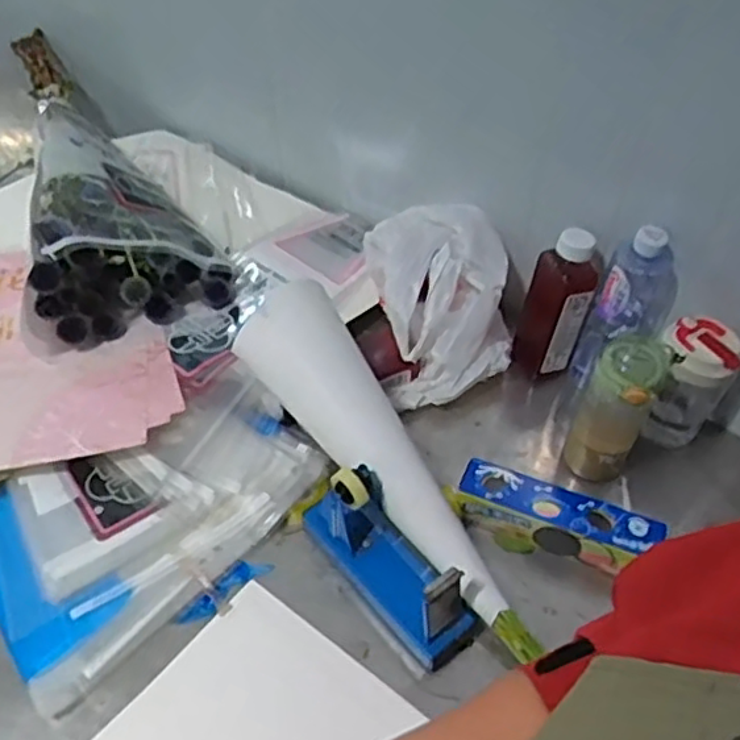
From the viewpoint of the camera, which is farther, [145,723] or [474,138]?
[474,138]

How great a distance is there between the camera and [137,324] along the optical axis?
0.974 m

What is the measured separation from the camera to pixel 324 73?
3.630ft

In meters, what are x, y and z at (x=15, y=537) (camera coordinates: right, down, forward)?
(-0.370, 0.175, 0.793)

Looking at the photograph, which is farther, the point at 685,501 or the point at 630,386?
the point at 685,501

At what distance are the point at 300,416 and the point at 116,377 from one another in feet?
0.813

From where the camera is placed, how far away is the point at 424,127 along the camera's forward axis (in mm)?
967

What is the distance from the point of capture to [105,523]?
81.7 cm

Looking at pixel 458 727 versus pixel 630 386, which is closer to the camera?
pixel 458 727

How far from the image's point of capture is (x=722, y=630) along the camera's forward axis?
0.305 m

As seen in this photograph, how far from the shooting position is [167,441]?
865mm

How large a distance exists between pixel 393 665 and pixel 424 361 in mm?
354

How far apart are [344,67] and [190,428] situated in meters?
0.547

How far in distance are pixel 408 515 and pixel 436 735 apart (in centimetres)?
35.8

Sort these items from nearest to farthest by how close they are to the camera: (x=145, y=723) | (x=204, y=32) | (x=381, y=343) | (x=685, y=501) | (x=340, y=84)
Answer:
(x=145, y=723)
(x=685, y=501)
(x=381, y=343)
(x=340, y=84)
(x=204, y=32)

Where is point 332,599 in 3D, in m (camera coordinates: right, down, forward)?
(-0.039, 0.237, 0.785)

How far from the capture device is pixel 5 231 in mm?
1116

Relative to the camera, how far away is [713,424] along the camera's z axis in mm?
936

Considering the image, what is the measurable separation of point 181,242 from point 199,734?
1.819 feet

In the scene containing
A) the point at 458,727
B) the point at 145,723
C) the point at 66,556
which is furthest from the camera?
the point at 66,556

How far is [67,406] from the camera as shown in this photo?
2.894ft

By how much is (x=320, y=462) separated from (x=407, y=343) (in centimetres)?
18.5

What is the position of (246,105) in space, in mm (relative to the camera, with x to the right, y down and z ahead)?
(-216, -462, 1333)
